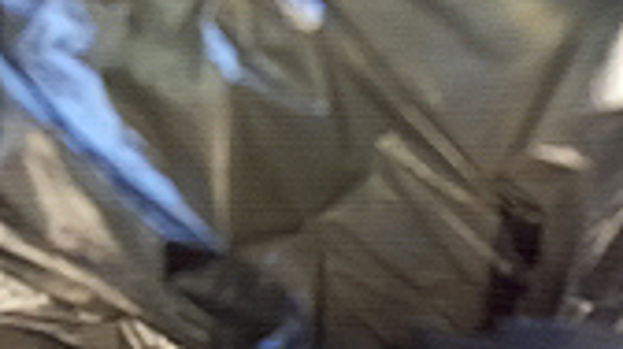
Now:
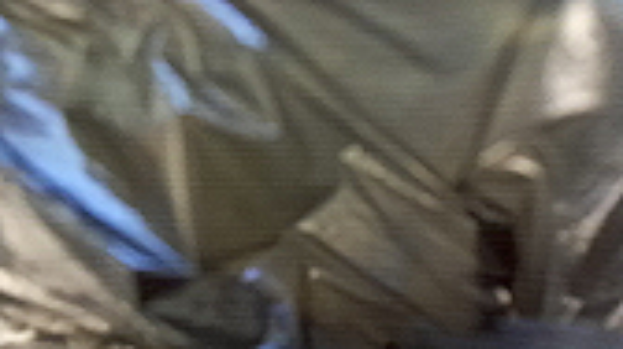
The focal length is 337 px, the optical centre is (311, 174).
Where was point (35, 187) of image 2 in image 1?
[70, 146]
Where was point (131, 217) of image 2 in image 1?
[165, 186]
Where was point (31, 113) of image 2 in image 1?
[70, 71]
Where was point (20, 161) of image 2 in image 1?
[58, 120]
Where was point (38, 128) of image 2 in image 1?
[75, 88]
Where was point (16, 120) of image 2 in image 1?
[53, 79]
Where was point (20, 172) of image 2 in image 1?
[57, 130]
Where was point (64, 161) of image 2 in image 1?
[99, 126]
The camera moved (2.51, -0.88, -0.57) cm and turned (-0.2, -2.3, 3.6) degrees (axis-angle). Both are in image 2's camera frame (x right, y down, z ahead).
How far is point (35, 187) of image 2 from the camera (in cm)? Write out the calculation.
In image 1: (70, 146)
Lens distortion: small
Corrected for the turn = (70, 146) rotated by (0.2, 2.3, -3.6) degrees = (89, 160)
Parallax in x = 89 - 35 = 54 px
Pixels from centre = 89 - 311 = -222 px
Depth = (focal length · move right - pixels from centre · move ahead) / parallax = (337 · 2.51 - (-222) · (-0.57)) / 54 = (845.87 - 126.54) / 54 = 719.33 / 54 = 13.3 cm
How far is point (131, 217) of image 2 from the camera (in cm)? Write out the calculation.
In image 1: (165, 186)
Lens distortion: small
Corrected for the turn = (165, 186) rotated by (0.2, 2.3, -3.6) degrees = (182, 193)
Parallax in x = 182 - 131 = 51 px
Pixels from centre = 182 - 311 = -129 px
Depth = (focal length · move right - pixels from centre · move ahead) / parallax = (337 · 2.51 - (-129) · (-0.57)) / 51 = (845.87 - 73.53) / 51 = 772.34 / 51 = 15.1 cm
